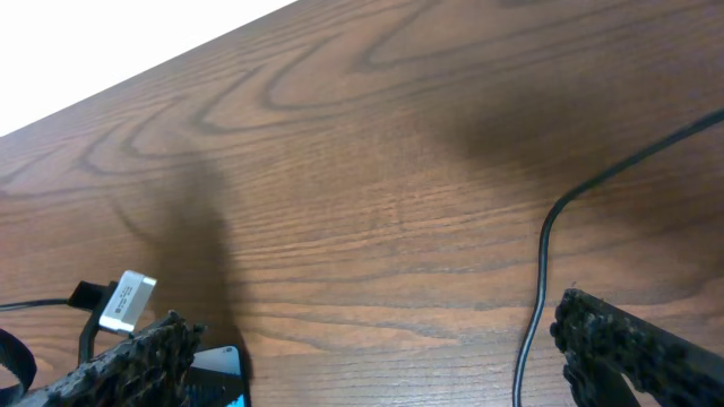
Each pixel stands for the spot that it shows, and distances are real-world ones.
The point at (119, 174) lies at a distance from the point at (565, 345) of about 493 mm.
Of the pair the point at (565, 345) and the point at (119, 174), the one farther out is the point at (119, 174).
The distance between the lens and the point at (669, 279) is 215 mm.
The point at (225, 48) lies at a distance from the point at (705, 126) of about 431 mm.
From the lens, the point at (705, 126) is about 225 mm away.
